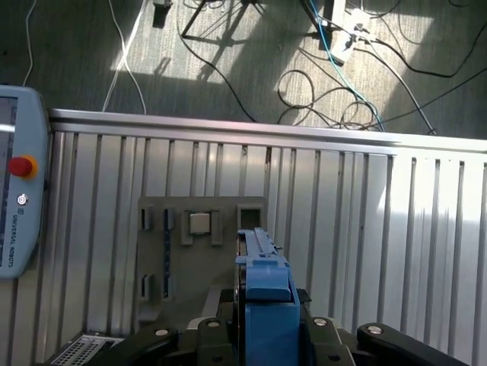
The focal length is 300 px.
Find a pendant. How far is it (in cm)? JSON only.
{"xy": [19, 207], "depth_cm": 45.8}
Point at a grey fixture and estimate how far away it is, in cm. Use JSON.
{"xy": [199, 252], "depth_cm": 48.1}
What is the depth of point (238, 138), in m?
0.496
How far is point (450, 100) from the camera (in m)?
1.353
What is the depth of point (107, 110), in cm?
134.8
